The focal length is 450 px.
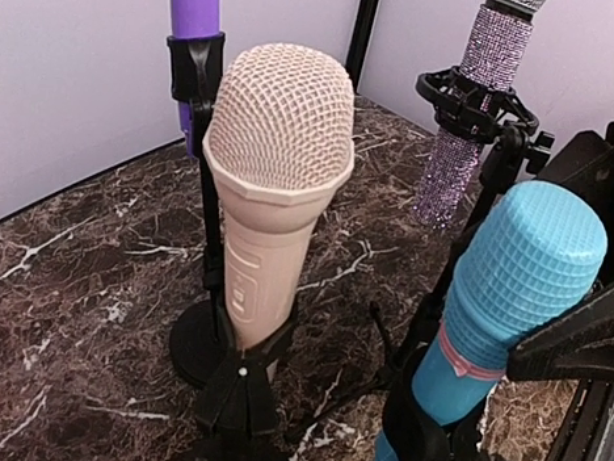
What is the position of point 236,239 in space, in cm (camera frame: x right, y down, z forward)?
(-2.6, 0.3, 16.4)

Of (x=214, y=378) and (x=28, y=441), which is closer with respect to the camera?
(x=214, y=378)

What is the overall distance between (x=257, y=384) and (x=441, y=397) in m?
0.082

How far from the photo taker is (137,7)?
56.2 cm

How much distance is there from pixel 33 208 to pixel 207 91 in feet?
1.449

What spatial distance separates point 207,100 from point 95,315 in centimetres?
30.8

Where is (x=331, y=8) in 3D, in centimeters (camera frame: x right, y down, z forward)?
(4.7, -47.1, 87.9)

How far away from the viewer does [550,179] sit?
0.157m

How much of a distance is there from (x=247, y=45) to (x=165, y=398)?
618 mm

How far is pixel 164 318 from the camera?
0.476 m

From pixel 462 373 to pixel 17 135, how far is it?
0.616 metres

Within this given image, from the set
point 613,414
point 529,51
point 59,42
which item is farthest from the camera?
point 529,51

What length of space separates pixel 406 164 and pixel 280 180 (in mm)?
686

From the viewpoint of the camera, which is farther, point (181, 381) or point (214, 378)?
point (181, 381)

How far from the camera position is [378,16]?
3.109 ft

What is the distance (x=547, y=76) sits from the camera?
74.3 cm

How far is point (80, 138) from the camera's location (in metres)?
0.612

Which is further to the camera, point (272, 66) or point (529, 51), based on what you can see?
point (529, 51)

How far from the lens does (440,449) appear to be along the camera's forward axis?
0.570 ft

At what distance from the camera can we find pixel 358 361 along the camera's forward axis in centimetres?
47.3

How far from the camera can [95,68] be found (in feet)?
1.865

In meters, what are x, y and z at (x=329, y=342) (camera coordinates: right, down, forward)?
(0.025, 0.123, 0.488)

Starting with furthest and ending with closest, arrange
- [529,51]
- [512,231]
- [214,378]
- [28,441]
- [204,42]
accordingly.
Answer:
[529,51] → [28,441] → [204,42] → [214,378] → [512,231]
